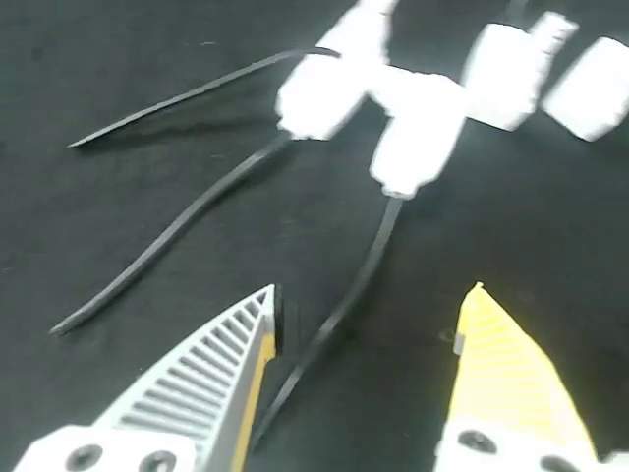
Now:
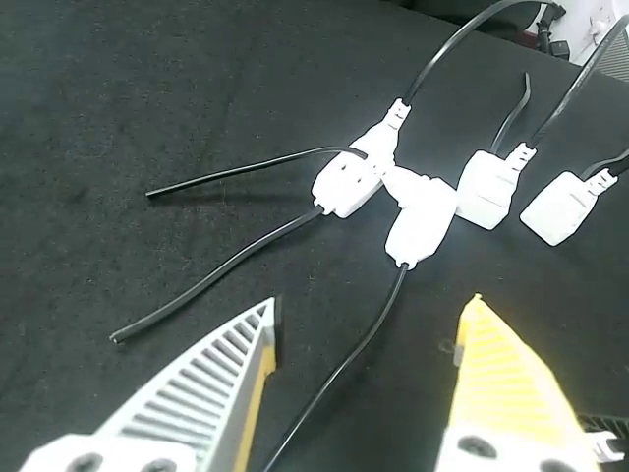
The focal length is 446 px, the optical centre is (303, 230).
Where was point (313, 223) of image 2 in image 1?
[282, 152]
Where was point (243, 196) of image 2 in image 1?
[195, 128]
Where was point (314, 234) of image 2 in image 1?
[285, 165]
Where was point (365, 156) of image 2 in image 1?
[338, 56]
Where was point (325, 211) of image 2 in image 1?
[295, 136]
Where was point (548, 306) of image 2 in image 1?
[583, 219]
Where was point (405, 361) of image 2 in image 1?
[403, 307]
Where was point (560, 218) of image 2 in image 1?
[600, 106]
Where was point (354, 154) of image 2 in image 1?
[323, 55]
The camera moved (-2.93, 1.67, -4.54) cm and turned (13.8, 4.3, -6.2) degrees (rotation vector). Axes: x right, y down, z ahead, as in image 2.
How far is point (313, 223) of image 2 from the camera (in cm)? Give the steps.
Same point in image 1: (282, 152)
Lens distortion: small
Without the rotation = (282, 152) rotated by (-13.8, -4.3, 6.2) degrees = (251, 256)
Disparity in x = 251 - 313 = -62 px
Pixels from centre = 251 - 303 = -52 px
Depth = (focal length · move right - pixels from centre · move ahead) / disparity = (446 · (-2.93) - (-52) · (-4.54)) / (-62) = (-1306.78 - 236.08) / (-62) = -1542.86 / (-62) = 24.9 cm
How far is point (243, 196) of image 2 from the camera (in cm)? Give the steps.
Same point in image 1: (195, 128)
Lens distortion: small
Without the rotation = (195, 128) rotated by (-13.8, -4.3, 6.2) degrees = (168, 223)
Disparity in x = 168 - 243 = -75 px
Pixels from centre = 168 - 303 = -135 px
Depth = (focal length · move right - pixels from centre · move ahead) / disparity = (446 · (-2.93) - (-135) · (-4.54)) / (-75) = (-1306.78 - 612.9) / (-75) = -1919.68 / (-75) = 25.6 cm
